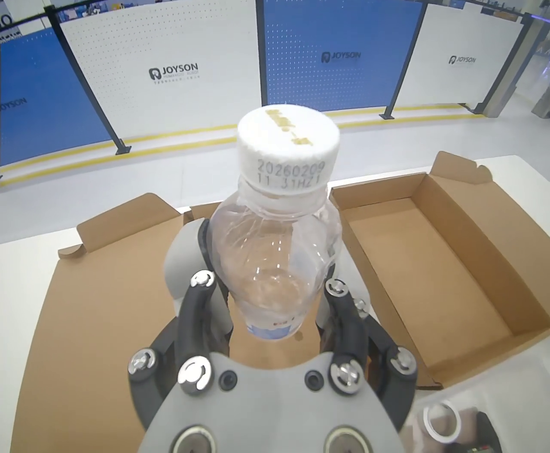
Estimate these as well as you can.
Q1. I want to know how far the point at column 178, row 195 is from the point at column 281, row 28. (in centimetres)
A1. approx 159.7 cm

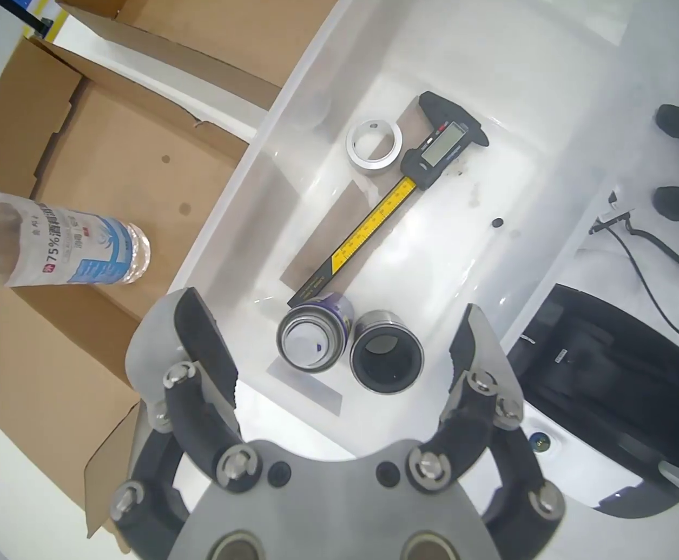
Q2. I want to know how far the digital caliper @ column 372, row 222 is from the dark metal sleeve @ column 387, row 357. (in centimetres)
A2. approx 12.0 cm

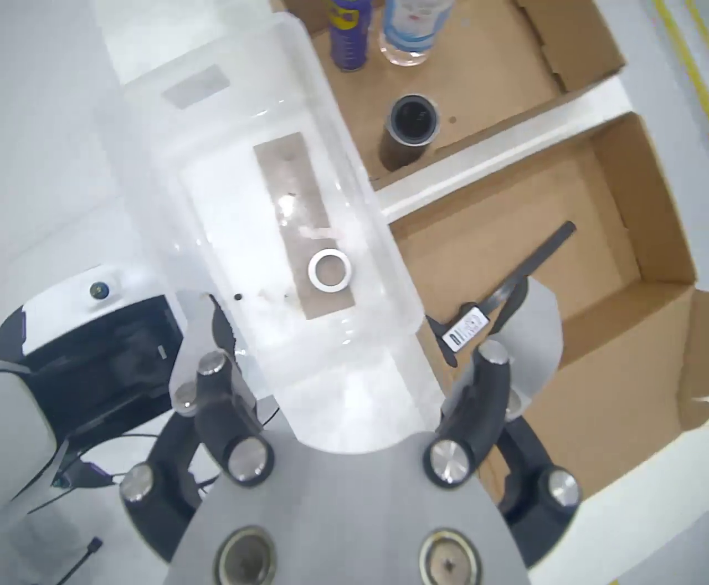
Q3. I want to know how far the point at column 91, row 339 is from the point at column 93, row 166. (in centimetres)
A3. approx 72.9 cm

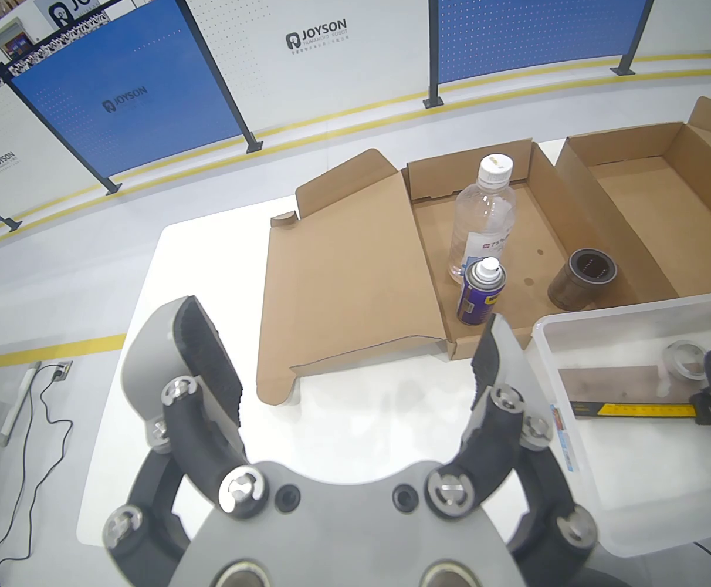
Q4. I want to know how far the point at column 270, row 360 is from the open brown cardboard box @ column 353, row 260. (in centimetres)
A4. approx 19.4 cm

